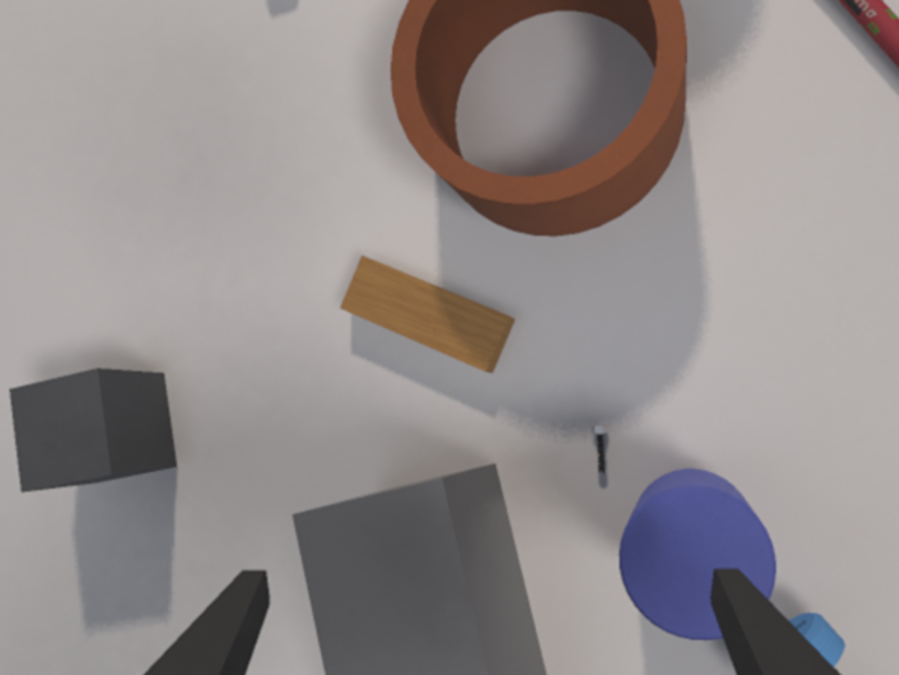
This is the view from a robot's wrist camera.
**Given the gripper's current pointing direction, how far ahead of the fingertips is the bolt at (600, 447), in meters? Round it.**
The bolt at (600, 447): 0.10 meters.

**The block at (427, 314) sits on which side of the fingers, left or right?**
For the block at (427, 314), it's left.

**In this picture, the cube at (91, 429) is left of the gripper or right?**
The cube at (91, 429)? left.

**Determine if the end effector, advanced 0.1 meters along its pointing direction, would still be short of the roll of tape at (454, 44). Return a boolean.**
True

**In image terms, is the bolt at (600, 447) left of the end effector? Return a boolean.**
False

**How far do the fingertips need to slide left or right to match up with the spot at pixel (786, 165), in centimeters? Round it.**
10 centimeters to the right to line up with the spot at pixel (786, 165).

